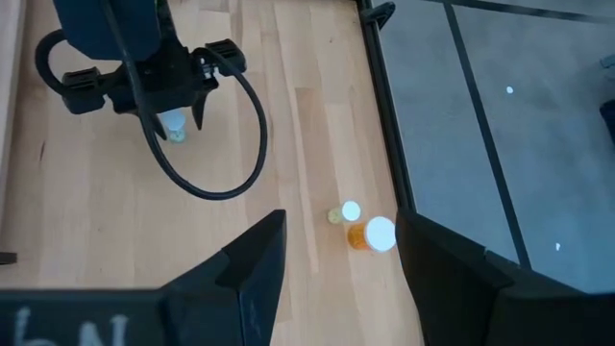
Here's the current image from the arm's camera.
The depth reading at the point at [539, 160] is 1864 mm.
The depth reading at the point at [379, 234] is 413 mm.
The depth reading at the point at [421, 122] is 1644 mm.
